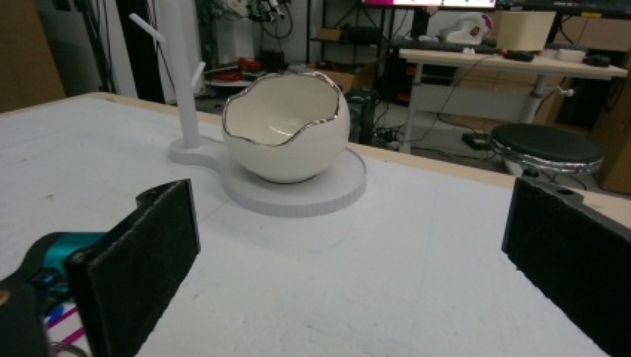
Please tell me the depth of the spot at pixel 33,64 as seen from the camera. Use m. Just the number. 1.563
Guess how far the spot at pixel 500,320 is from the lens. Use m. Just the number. 0.222
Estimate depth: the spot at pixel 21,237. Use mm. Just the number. 277
